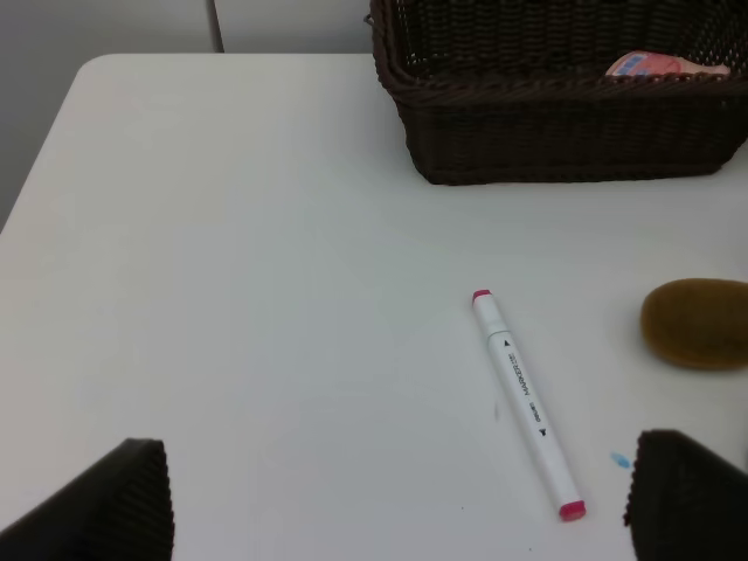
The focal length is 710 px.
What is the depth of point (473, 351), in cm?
44.6
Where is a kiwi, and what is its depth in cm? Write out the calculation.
Location: (695, 323)
Endpoints: (693, 278), (693, 368)
Size in the image = 368 - 278 = 90 px
Physical size ≈ 5.8 cm
Depth = focal length × physical size / size in the image = 710 × 5.8 / 90 = 45.8 cm
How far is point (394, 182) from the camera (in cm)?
55.7
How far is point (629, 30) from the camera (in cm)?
64.5
